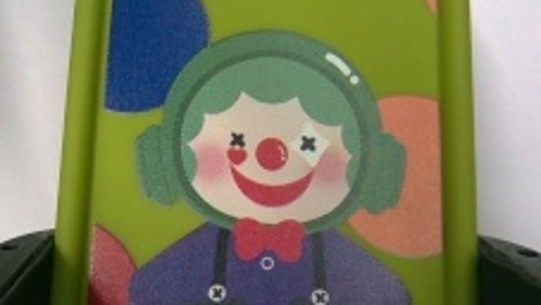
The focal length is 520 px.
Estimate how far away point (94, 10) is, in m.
0.087
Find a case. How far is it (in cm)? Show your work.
Pixel: (275, 232)
Edges: (58, 221), (473, 221)
Apparent size = 473 - 58 = 415 px
Real size ≈ 6.5 cm
Depth = focal length · real size / apparent size = 520 · 6.5 / 415 = 8.1 cm
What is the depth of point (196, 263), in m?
0.081
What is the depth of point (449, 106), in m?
0.084
